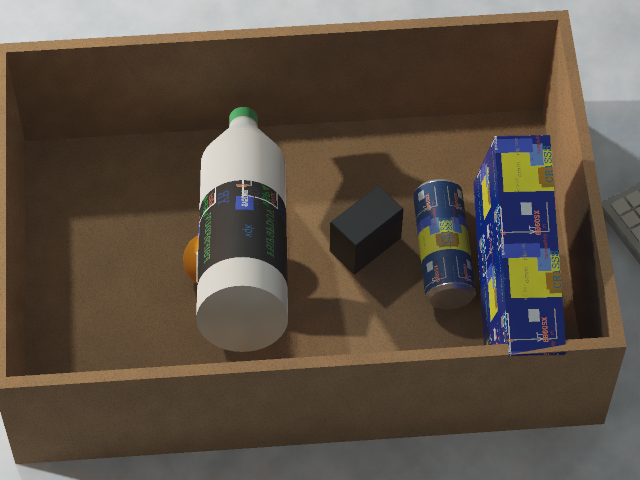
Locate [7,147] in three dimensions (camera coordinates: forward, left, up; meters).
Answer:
(2.084, 0.316, 0.094)

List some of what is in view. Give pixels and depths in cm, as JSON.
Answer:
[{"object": "box", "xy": [519, 246], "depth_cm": 198.3}, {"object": "bottle", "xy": [242, 238], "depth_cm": 199.3}]

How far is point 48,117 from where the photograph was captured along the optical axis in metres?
2.237

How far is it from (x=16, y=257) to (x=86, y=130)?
219 mm

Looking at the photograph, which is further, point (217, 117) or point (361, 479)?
point (217, 117)

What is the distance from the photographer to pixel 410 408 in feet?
6.686

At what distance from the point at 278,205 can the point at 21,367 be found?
12.15 inches

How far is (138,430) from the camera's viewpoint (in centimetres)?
203.3

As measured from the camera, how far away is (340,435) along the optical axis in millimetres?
2079

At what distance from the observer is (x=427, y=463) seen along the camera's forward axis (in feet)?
6.828

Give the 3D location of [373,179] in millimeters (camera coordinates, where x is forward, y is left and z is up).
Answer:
(2250, -58, 66)

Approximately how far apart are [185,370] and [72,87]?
1.322 ft

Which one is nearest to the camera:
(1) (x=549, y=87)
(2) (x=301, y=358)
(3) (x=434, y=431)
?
(2) (x=301, y=358)

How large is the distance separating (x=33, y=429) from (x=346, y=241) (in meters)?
0.383

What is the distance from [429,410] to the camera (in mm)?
2045

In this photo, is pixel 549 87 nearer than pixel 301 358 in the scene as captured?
No

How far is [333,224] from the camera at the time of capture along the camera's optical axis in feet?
7.049

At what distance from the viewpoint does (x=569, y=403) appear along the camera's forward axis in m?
2.057
